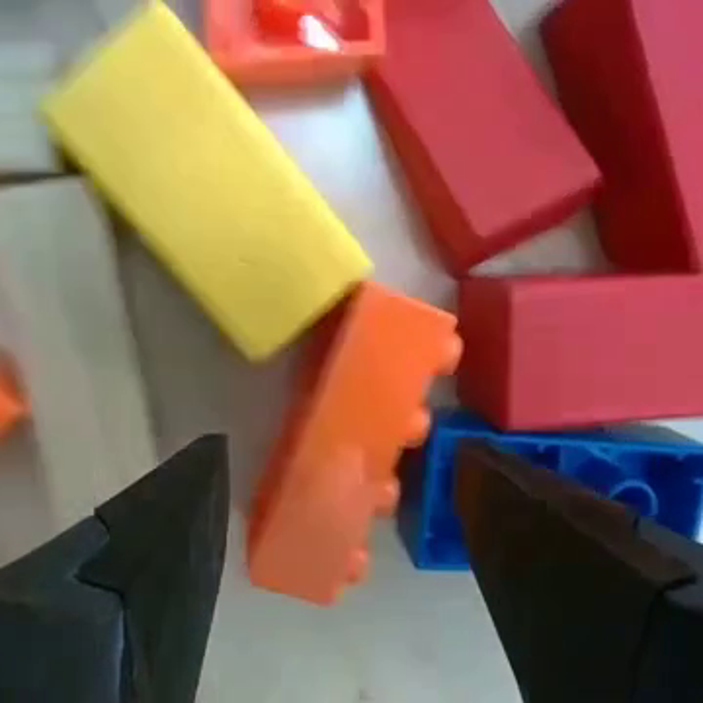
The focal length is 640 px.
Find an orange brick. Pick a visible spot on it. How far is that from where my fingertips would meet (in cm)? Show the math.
Where the fingertips would meet: pixel (352, 465), depth ≈ 10.9 cm
Orange brick: pixel (344, 469), depth ≈ 12.3 cm
Ahead = object depth − fingertip depth = 12.3 − 10.9 = 1.4 cm
Right of the fingertips ≈ 0.0 cm
Down from the fingertips ≈ 0.3 cm
Straight-line distance = √(ahead² + right² + down²) = √(1.4² + 0.0² + 0.3²) = 1.4 cm
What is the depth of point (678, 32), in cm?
11.4
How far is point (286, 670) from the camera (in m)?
0.17
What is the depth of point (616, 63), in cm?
12.2
